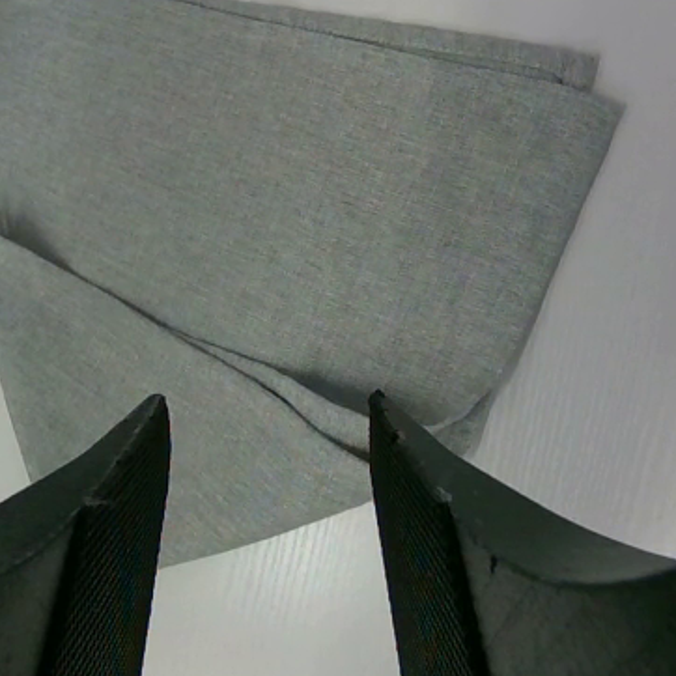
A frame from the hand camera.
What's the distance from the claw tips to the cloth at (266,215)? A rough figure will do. 22 cm
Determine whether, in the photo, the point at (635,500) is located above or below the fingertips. below
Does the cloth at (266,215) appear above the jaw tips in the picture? yes
